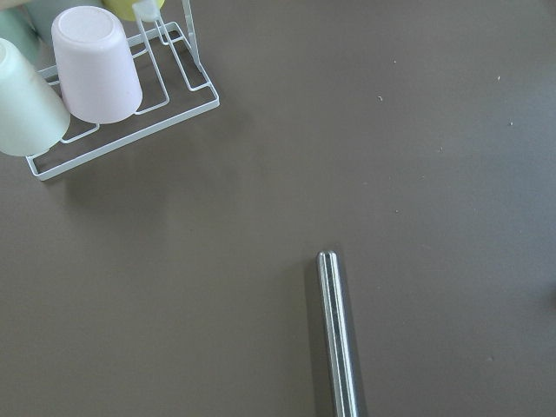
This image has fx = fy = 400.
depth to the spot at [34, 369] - 400 mm.
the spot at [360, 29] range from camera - 564 mm.
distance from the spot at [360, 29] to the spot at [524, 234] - 343 mm.
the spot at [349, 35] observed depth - 559 mm.
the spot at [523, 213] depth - 496 mm.
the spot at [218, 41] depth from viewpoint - 539 mm.
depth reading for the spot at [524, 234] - 488 mm.
